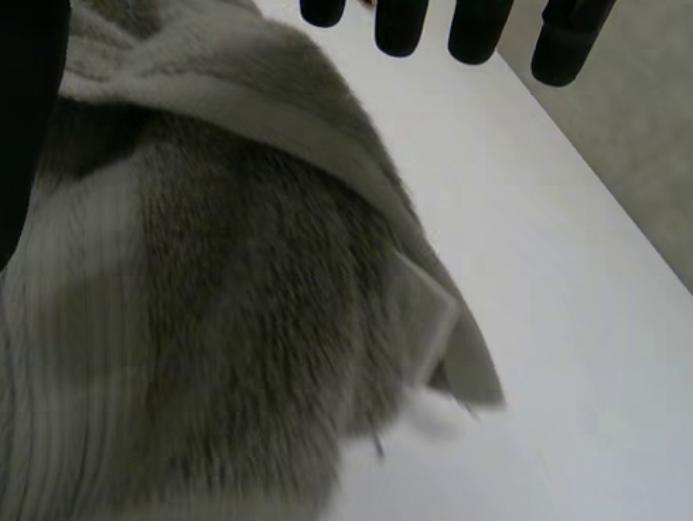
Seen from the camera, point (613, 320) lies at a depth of 449 mm.
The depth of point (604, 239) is 550 mm.
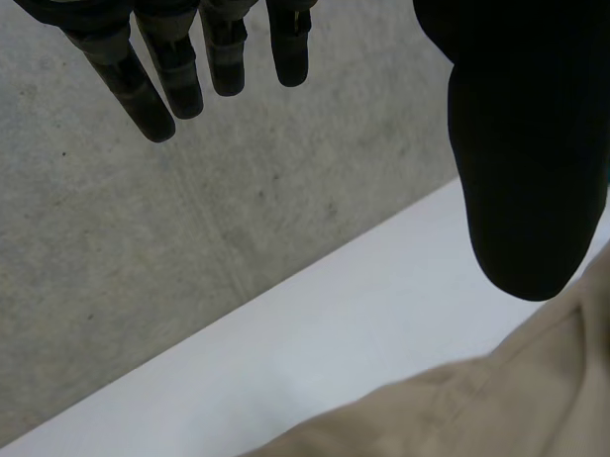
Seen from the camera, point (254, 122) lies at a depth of 636 mm.
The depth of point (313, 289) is 584 mm.
